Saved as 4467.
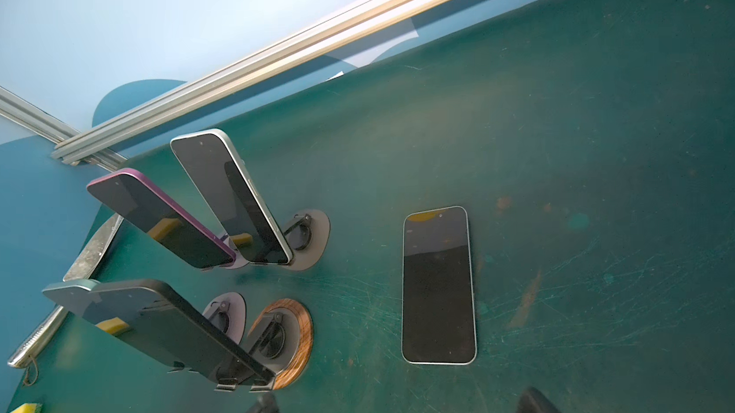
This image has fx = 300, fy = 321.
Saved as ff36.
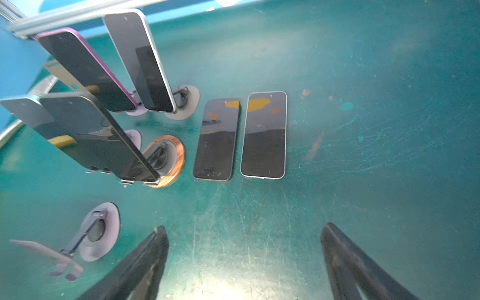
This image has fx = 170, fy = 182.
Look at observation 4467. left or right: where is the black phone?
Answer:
left
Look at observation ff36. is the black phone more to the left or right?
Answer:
left
